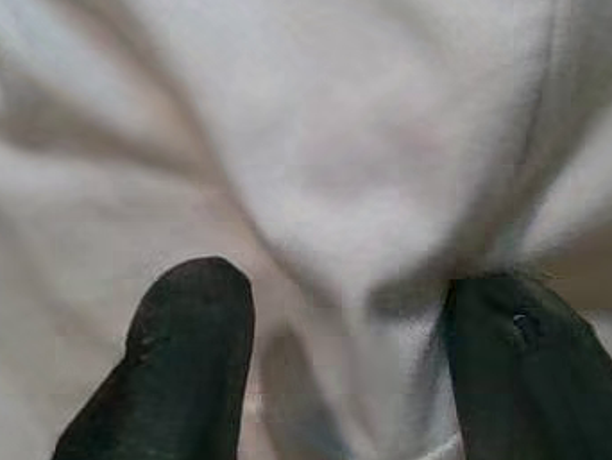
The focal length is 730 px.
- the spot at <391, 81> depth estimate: 3.5in.
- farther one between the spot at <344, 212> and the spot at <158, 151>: The spot at <158, 151>.
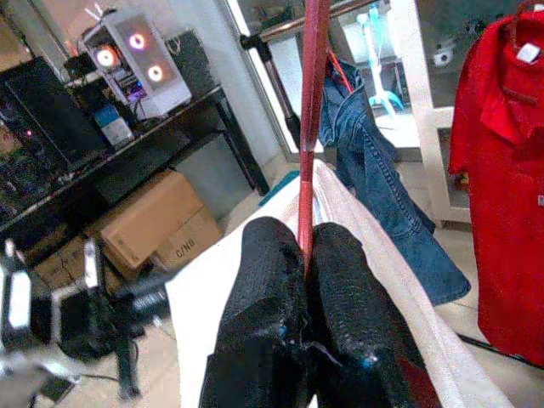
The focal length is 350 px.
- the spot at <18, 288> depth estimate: 8.0in.
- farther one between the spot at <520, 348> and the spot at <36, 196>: The spot at <36, 196>.
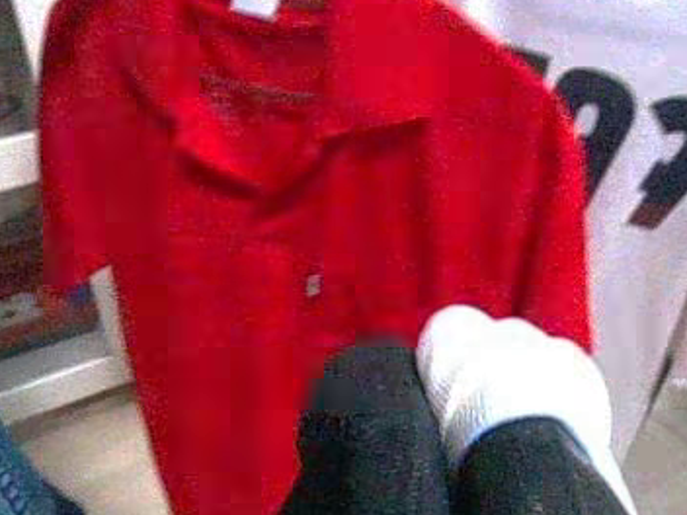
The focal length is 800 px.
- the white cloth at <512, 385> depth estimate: 3.0in.
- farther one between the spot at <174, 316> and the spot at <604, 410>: The spot at <174, 316>.
